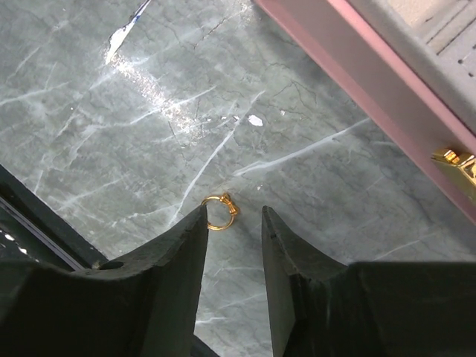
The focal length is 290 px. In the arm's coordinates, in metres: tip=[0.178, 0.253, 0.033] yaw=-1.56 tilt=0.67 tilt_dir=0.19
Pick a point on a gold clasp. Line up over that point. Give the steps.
Gold clasp: pixel (224, 198)
Going straight down, the gripper lands at: (240, 199)
Gap right in the image ≈ -0.009 m
Gap up in the image ≈ 0.002 m
Image right, in the arm's axes = (cos(yaw), sin(yaw)) = (cos(-1.56), sin(-1.56)) = (0.011, -1.000)
Image up, in the arm's axes = (-sin(yaw), cos(yaw)) = (1.000, 0.011)
Move = gap right * image right + gap up * image up = -0.009 * (0.011, -1.000) + 0.002 * (1.000, 0.011) = (0.002, 0.009) m
Target = tip + move = (0.178, 0.253) + (0.002, 0.009) = (0.180, 0.262) m
Distance to move = sqrt(0.002^2 + 0.009^2) = 0.009 m
Lined up to begin with (within 0.02 m)? 0.009 < 0.02, so yes
